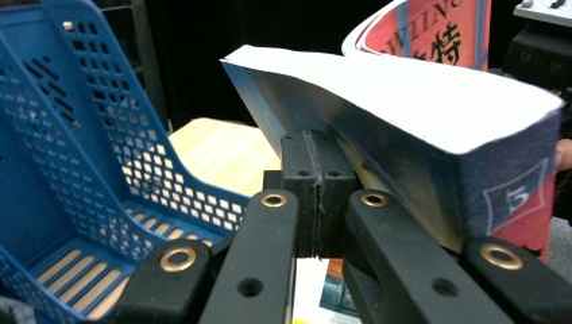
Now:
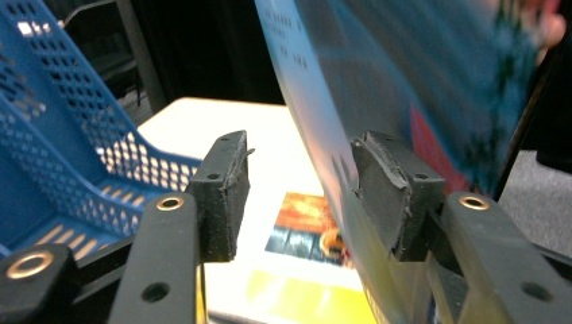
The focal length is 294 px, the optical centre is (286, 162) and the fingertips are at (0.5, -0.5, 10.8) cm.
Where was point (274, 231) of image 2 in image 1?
[327, 281]
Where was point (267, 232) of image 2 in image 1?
[320, 283]
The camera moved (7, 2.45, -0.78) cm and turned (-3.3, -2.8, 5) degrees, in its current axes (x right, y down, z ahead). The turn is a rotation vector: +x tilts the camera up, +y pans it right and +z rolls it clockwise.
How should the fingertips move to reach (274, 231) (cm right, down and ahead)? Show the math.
Match in image 1: (327, 281)
Lens distortion: small
Corrected for the turn = (327, 281) rotated by (3.3, 2.8, -5) degrees = (350, 258)
Disparity in x = 350 - 274 = 76 px
Pixels from centre = 350 - 286 = 64 px
Depth = (focal length × move right - pixels from centre × move ahead) / disparity = (294 × 7 - 64 × (-0.78)) / 76 = (2058 - (-49.92)) / 76 = 2107.92 / 76 = 27.7 cm
Right of the camera = (x - centre x) × depth / focal length = (274 - 286) × 27.7 / 294 = -1.1 cm
Down from the camera = (y - centre y) × depth / focal length = (231 - 162) × 27.7 / 294 = 6.5 cm
Offset = (right, down, depth) - fingertips = (-1.1, 6.5, 27.7) - (0.5, -0.5, 10.8) = (-1.6, 7.0, 16.9) cm
Between the fingers? no
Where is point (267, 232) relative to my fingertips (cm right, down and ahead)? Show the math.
Match in image 1: (320, 283)
Lens distortion: small
Corrected for the turn = (320, 283) rotated by (3.3, 2.8, -5) degrees = (343, 261)
Disparity in x = 343 - 267 = 76 px
Pixels from centre = 343 - 286 = 57 px
Depth = (focal length × move right - pixels from centre × move ahead) / disparity = (294 × 7 - 57 × (-0.78)) / 76 = (2058 - (-44.46)) / 76 = 2102.46 / 76 = 27.7 cm
Right of the camera = (x - centre x) × depth / focal length = (267 - 286) × 27.7 / 294 = -1.8 cm
Down from the camera = (y - centre y) × depth / focal length = (232 - 162) × 27.7 / 294 = 6.6 cm
Offset = (right, down, depth) - fingertips = (-1.8, 6.6, 27.7) - (0.5, -0.5, 10.8) = (-2.3, 7.1, 16.9) cm
Between the fingers? no
